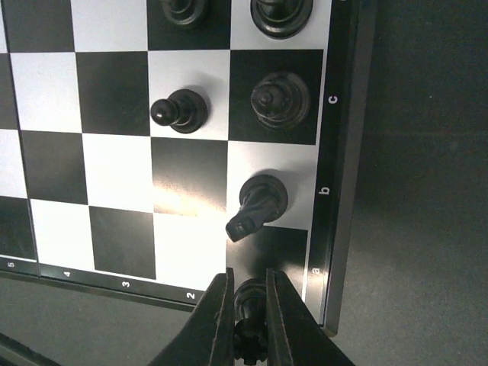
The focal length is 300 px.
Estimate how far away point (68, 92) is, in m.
0.121
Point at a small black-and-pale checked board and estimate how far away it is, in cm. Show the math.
Position in the image: (117, 202)
Opposite edges: (170, 24), (170, 300)
Apparent size = 300 - 24 = 276 px
True size ≈ 11.2 cm
Distance = focal length × true size / apparent size = 300 × 11.2 / 276 = 12.2 cm
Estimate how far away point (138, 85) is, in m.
0.113
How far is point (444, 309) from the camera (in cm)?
12.3
